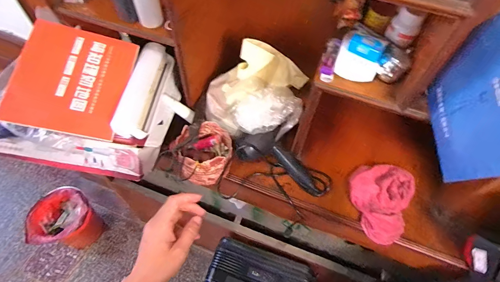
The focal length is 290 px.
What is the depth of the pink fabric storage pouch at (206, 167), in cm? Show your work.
Endpoints: (168, 148), (232, 148)
Actual size: about 14.9 cm
Size in pixels = 232 - 168 = 64 px
Distance = focal length * actual size / size in pixels = 290 * 14.9 / 64 = 67.5 cm
